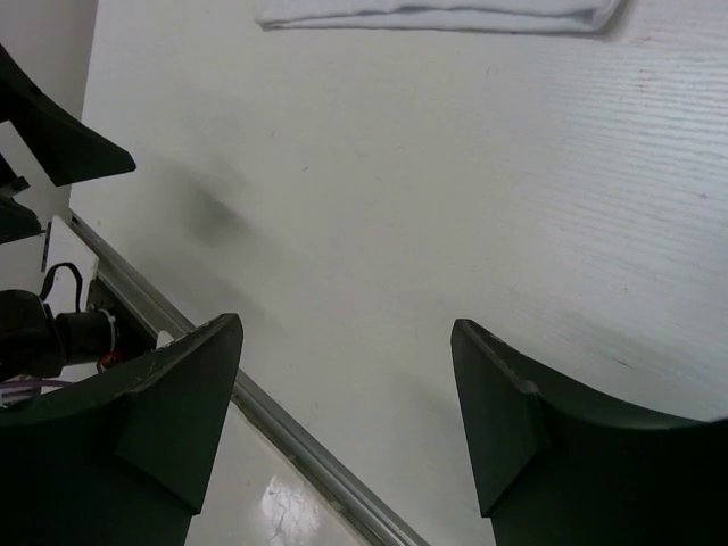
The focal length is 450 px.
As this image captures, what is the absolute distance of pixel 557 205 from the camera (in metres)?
0.225

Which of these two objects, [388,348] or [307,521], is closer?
[388,348]

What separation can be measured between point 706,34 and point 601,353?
0.474 feet

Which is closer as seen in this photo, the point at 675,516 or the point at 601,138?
the point at 675,516

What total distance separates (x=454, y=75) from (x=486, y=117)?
36mm

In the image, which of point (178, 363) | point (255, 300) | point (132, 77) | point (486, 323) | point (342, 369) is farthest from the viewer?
point (132, 77)

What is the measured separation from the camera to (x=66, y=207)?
72.7cm

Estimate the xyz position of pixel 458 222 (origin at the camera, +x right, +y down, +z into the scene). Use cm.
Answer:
(5.5, -3.4, 26.1)

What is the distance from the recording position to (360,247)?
0.310 m

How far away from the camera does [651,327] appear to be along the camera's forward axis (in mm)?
199

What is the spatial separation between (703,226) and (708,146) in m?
0.034

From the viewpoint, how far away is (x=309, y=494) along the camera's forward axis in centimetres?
33.7

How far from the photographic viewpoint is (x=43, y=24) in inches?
24.81

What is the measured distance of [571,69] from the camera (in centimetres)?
22.0

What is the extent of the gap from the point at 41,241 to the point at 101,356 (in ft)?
1.114

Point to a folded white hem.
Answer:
(438, 14)

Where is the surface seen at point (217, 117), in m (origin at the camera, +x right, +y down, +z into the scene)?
(-0.141, -0.156, 0.426)

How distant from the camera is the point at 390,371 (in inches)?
11.53
